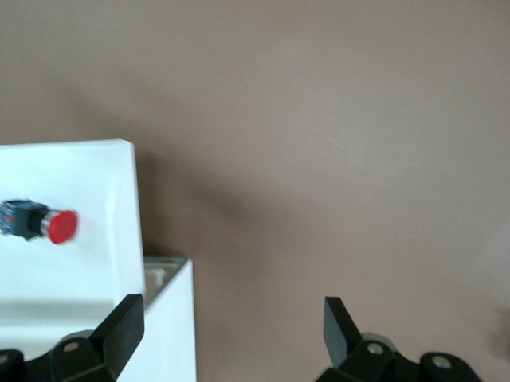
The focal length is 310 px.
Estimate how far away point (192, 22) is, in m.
0.450
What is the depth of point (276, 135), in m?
0.463
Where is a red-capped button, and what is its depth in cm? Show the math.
Location: (62, 226)
Opposite edges: (62, 211), (62, 243)
Span in pixels = 243 - 211 = 32 px
Physical span ≈ 3.6 cm
Distance = focal length * physical span / span in pixels = 310 * 3.6 / 32 = 34.9 cm
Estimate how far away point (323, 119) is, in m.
0.454
